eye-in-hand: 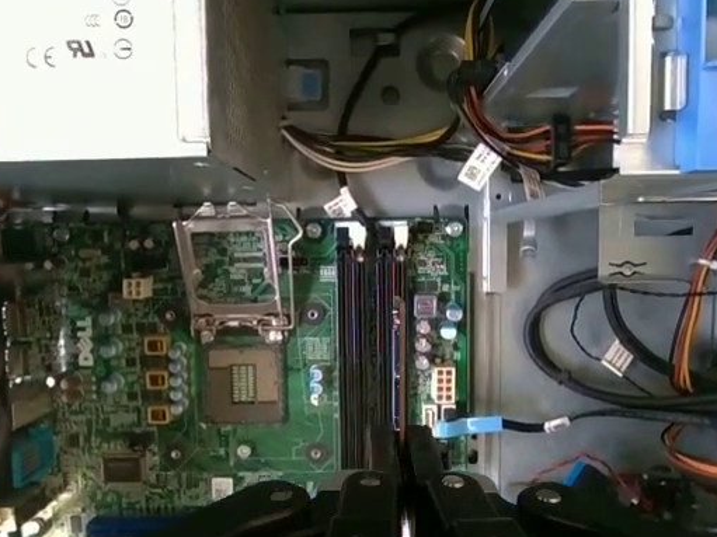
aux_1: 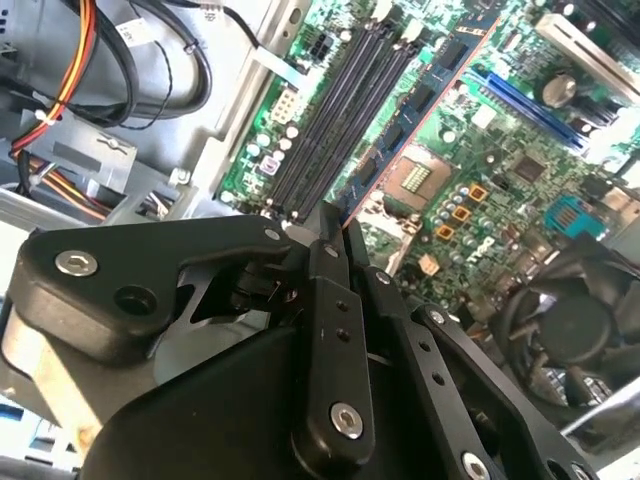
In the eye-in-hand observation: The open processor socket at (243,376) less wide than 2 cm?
No.

